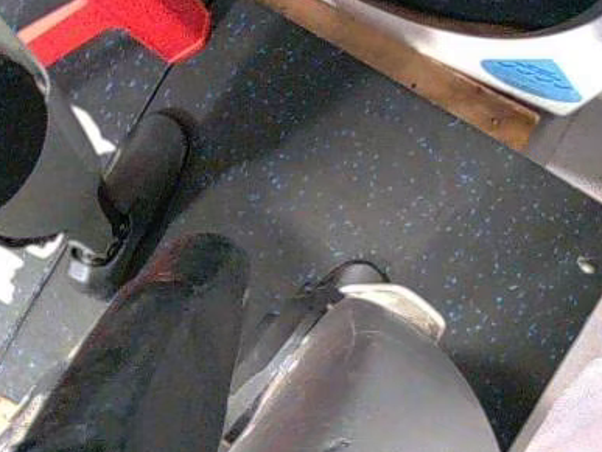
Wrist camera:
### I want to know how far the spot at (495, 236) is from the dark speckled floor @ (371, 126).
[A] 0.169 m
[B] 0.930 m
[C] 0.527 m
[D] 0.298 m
A

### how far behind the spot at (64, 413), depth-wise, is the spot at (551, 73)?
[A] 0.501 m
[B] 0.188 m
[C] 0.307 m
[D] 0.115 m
A

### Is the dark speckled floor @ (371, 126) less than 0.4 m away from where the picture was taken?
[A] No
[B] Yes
A

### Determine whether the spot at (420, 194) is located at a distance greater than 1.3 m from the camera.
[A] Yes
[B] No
B

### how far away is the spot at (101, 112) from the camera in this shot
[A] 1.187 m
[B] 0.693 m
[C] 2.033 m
B

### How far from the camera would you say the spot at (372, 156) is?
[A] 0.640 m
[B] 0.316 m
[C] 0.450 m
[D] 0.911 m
A

